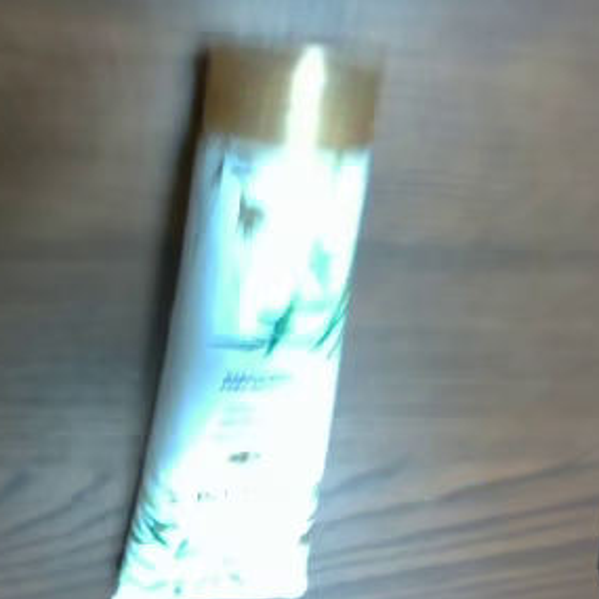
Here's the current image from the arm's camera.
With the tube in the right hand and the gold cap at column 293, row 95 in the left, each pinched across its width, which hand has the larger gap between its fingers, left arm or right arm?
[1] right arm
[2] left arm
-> 1
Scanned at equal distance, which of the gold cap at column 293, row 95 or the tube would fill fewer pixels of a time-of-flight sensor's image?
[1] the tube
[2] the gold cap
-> 2
